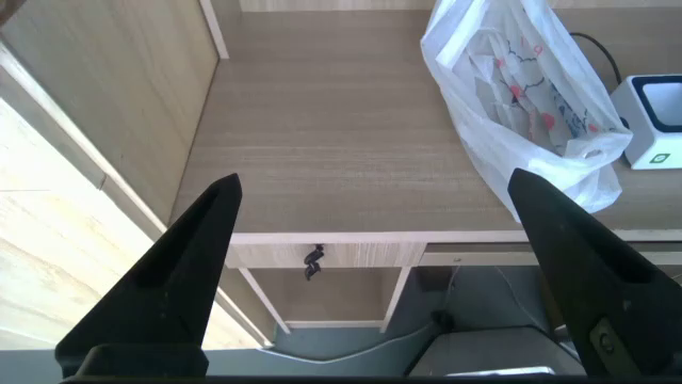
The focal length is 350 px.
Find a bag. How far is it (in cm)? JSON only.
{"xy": [526, 91], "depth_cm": 50.4}
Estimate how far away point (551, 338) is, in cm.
99.5
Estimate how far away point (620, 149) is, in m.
0.366
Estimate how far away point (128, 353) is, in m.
0.067
